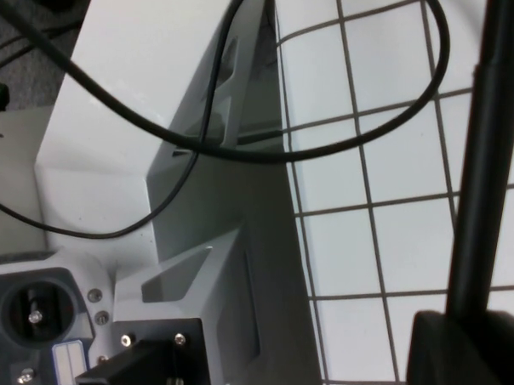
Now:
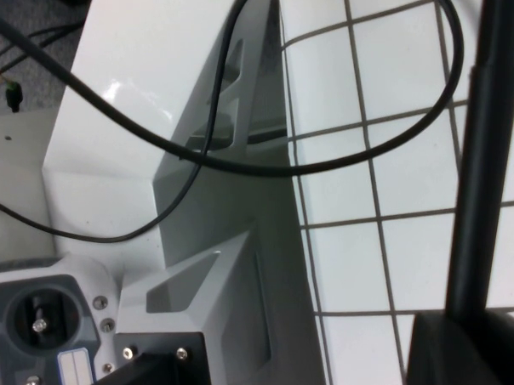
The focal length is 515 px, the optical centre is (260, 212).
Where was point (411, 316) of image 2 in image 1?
[401, 298]
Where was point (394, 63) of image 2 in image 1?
[384, 58]
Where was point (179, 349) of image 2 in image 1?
[178, 335]
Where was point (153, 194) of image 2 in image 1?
[147, 190]
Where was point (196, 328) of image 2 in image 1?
[193, 314]
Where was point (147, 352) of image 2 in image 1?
[145, 339]
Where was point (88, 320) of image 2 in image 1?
[82, 313]
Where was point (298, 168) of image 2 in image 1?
[293, 154]
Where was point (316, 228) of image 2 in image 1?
[310, 215]
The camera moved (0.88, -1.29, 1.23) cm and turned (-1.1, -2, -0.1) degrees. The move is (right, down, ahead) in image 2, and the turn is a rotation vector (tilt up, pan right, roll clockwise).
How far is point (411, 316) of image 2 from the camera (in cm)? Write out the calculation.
Match in image 1: (401, 298)
Lens distortion: small
With the camera's turn undone = (401, 298) rotated by (1.1, 2, 0.1) degrees = (420, 289)
Shift in y = 289 - 316 = -27 px
Pixels from centre = 289 - 212 = 77 px
Depth = (focal length * move down - pixels from centre * move ahead) / shift = (515 * (-1.29) - 77 * 1.23) / (-27) = (-664.35 - 94.71) / (-27) = -759.06 / (-27) = 28.1 cm
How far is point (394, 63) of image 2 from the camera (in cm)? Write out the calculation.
Match in image 1: (384, 58)
Lens distortion: small
With the camera's turn undone = (384, 58) rotated by (1.1, 2, 0.1) degrees = (404, 46)
Shift in y = 46 - 63 = -17 px
Pixels from centre = 46 - 212 = -166 px
Depth = (focal length * move down - pixels from centre * move ahead) / shift = (515 * (-1.29) - (-166) * 1.23) / (-17) = (-664.35 - (-204.18)) / (-17) = -460.17 / (-17) = 27.1 cm
